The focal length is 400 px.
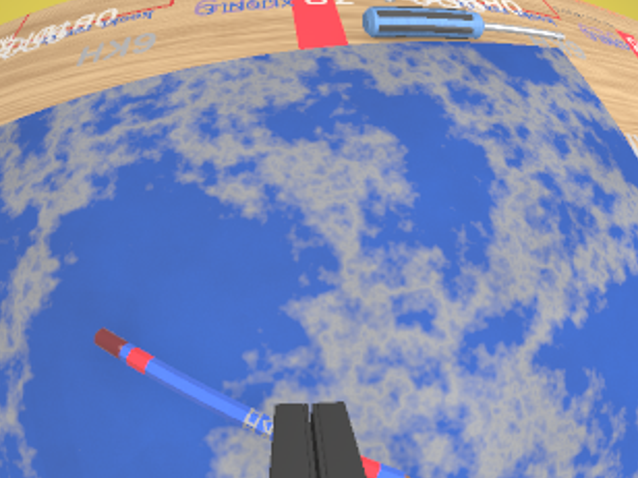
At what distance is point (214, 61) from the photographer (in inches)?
7.70

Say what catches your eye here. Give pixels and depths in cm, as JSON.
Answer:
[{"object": "screwdriver", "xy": [438, 23], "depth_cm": 19.8}, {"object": "pencil", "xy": [228, 404], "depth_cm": 11.4}]

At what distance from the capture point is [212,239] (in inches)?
5.78

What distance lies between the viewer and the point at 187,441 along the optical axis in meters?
0.113

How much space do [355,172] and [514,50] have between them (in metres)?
0.157

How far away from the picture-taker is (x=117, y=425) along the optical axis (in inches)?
4.46

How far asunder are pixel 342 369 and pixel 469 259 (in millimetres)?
66

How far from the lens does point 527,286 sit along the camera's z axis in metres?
0.145

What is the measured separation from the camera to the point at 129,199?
0.153 m

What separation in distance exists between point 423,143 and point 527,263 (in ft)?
0.228

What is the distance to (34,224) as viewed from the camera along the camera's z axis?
0.146 meters

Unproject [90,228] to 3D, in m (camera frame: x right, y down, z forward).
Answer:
(-0.095, -0.005, 0.146)

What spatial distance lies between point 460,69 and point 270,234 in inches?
5.77

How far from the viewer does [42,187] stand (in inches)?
6.08

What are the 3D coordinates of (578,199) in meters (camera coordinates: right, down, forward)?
(0.128, -0.021, 0.167)

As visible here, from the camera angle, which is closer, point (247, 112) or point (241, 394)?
point (241, 394)
